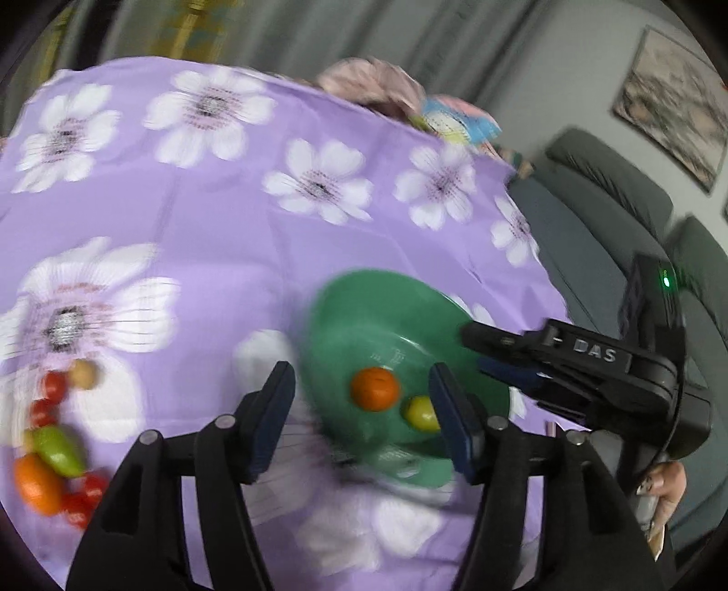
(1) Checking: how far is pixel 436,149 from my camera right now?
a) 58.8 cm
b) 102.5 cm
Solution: a
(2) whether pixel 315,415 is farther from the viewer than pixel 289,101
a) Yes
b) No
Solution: b
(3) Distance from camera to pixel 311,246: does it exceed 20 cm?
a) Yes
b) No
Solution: a
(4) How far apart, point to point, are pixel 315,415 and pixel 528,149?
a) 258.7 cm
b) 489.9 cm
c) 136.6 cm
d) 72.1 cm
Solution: c
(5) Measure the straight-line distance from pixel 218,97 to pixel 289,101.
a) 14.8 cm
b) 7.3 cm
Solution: a
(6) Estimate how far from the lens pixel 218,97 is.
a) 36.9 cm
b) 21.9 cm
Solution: a
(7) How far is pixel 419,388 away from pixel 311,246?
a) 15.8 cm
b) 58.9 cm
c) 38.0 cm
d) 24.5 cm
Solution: d
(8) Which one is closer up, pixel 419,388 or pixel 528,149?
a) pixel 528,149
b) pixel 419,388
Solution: b
